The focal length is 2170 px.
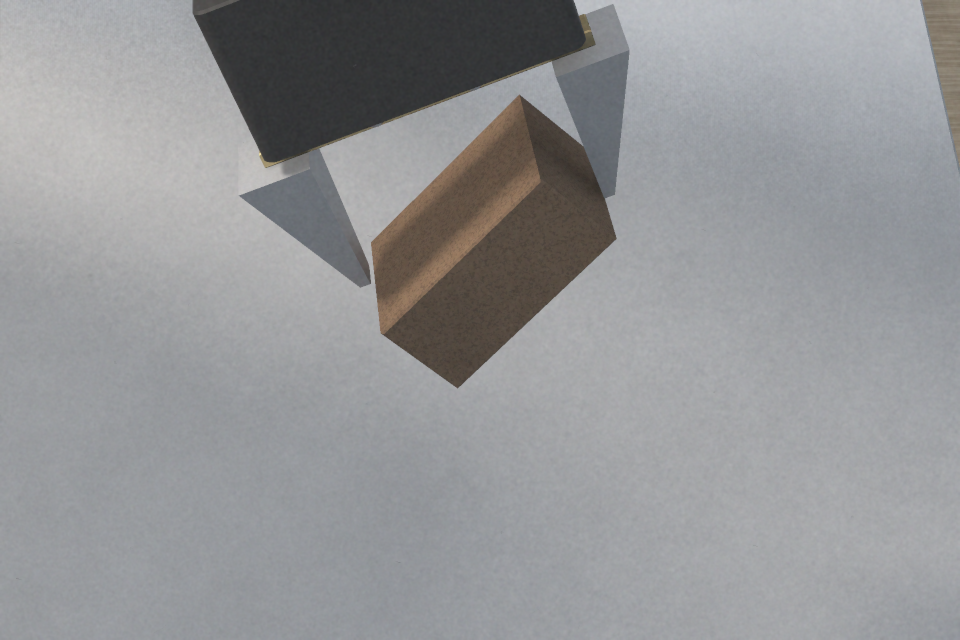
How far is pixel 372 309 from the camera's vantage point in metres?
0.932

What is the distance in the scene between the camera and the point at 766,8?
3.392ft

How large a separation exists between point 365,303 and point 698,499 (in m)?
0.165

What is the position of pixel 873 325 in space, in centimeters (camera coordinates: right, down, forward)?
(17.5, 0.2, 96.3)

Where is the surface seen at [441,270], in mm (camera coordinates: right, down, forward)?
(-13, -16, 717)

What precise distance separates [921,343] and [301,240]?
352 mm

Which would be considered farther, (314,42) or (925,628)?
(925,628)

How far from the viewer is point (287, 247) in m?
0.940

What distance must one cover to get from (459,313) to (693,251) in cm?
26.6

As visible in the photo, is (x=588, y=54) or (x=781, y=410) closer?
(x=588, y=54)

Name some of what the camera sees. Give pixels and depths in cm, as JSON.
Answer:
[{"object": "box", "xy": [489, 243], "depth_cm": 71.0}]

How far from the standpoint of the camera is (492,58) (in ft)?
2.261

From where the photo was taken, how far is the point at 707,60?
1016 millimetres

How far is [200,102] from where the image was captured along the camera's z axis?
966mm

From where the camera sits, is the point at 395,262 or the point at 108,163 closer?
the point at 395,262

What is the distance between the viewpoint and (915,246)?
0.985 metres

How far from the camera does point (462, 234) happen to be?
721 millimetres

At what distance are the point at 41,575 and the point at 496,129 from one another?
26.9 cm
